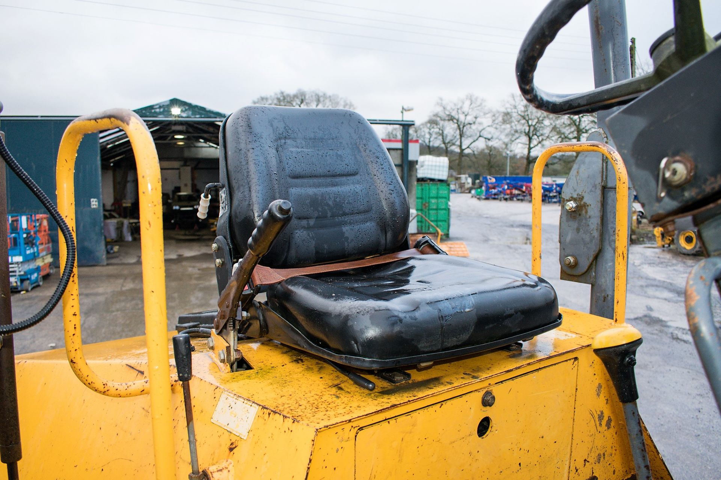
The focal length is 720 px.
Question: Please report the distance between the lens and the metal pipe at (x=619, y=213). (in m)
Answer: 1.55 m

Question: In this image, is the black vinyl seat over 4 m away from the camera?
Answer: no

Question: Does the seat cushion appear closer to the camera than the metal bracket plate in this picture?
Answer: yes

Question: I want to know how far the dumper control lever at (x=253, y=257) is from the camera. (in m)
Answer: 1.16 m

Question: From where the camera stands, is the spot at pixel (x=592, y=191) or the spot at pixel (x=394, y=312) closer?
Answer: the spot at pixel (x=394, y=312)

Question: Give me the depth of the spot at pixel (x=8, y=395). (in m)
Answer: 1.18 m

